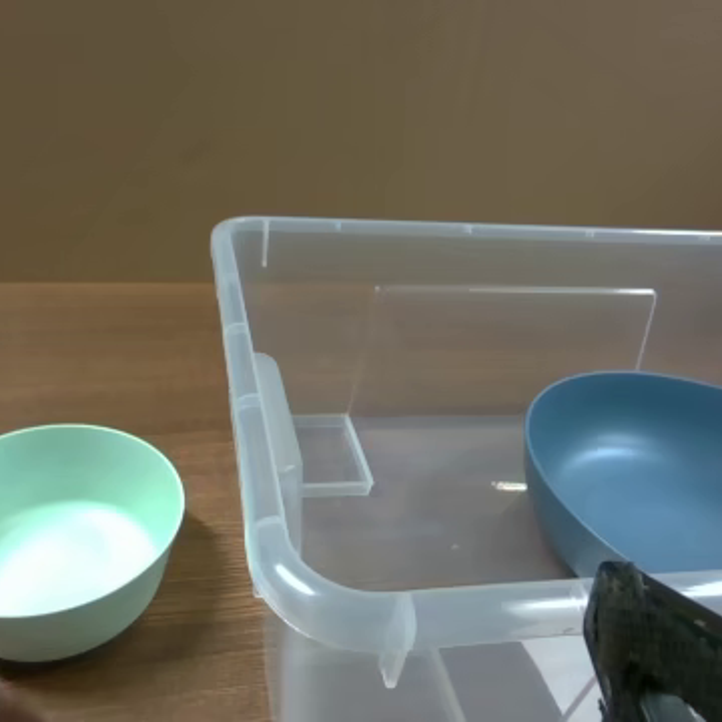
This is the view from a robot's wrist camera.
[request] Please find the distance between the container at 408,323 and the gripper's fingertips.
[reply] 32.2 cm
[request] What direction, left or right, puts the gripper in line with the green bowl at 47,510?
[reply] left
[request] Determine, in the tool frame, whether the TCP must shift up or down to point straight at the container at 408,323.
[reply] down
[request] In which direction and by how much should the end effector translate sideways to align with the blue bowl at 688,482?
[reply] right 23.2 cm
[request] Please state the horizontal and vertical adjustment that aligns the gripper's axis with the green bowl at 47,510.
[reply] left 12.1 cm, down 14.6 cm
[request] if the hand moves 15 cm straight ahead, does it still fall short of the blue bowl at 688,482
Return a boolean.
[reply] true
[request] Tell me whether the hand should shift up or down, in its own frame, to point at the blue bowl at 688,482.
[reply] down
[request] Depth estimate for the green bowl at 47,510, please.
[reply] 33.9 cm
